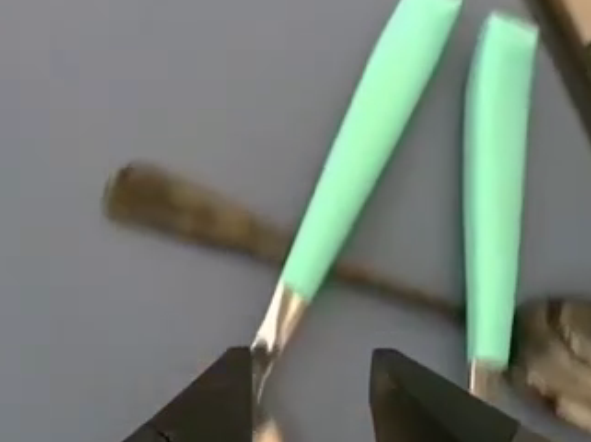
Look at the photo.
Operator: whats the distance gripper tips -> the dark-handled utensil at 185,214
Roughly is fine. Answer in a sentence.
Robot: Measured from the fingertips, the dark-handled utensil at 185,214 is 3 inches away.
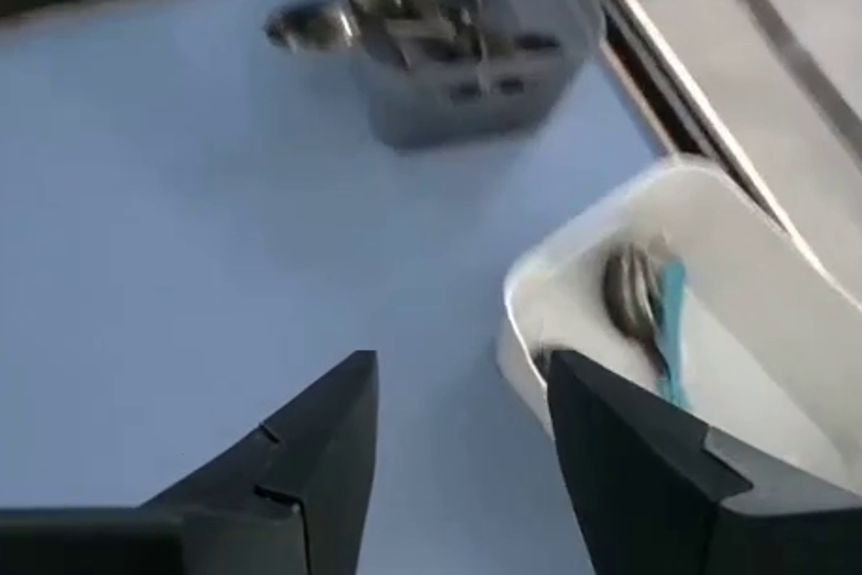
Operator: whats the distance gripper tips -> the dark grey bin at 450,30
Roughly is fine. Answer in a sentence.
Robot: Measured from the fingertips, the dark grey bin at 450,30 is 15 inches away.
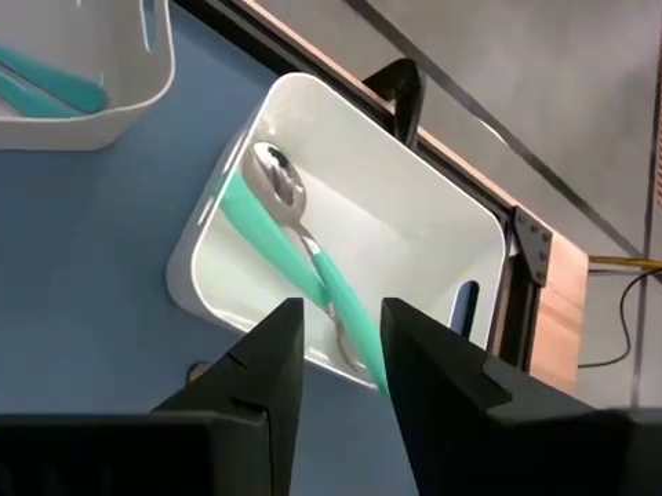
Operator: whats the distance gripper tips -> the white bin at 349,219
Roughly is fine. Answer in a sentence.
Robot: Measured from the fingertips, the white bin at 349,219 is 9 inches away.
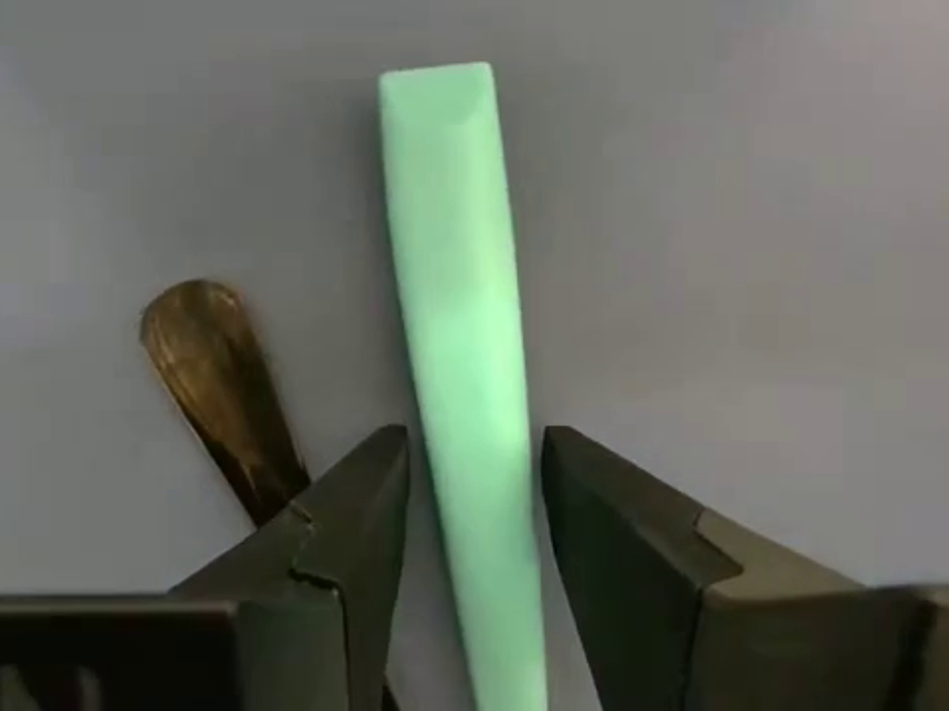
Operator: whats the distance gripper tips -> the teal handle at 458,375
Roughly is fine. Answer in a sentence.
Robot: Measured from the fingertips, the teal handle at 458,375 is 1 inch away.
